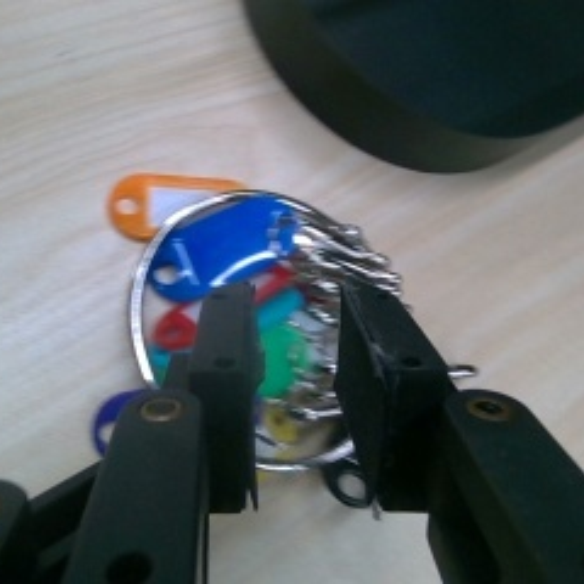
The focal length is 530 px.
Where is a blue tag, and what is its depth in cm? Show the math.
Pixel: (217, 249)
Endpoints: (148, 280), (294, 217)
Size in the image = √((294 - 148)² + (280 - 217)²) = 159 px
Actual size ≈ 4.8 cm
Depth = focal length × actual size / size in the image = 530 × 4.8 / 159 = 16.0 cm
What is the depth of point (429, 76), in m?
0.215
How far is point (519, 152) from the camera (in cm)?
20.7
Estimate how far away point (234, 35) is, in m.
0.192
